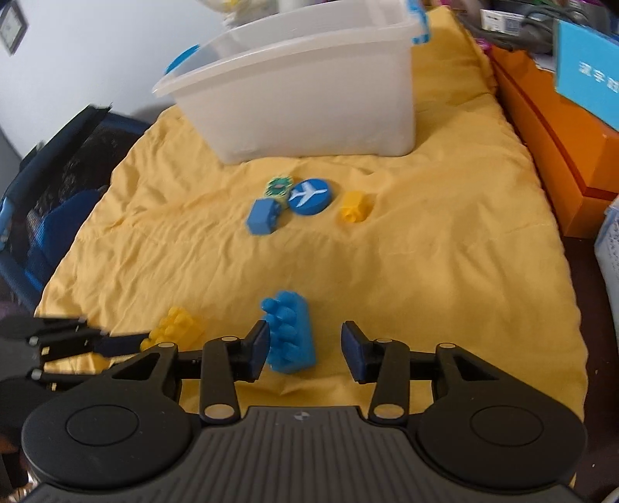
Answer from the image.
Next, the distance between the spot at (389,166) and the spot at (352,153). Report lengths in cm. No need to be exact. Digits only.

4

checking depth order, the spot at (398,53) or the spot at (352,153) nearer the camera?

spot at (398,53)

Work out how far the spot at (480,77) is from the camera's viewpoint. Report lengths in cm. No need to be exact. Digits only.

26

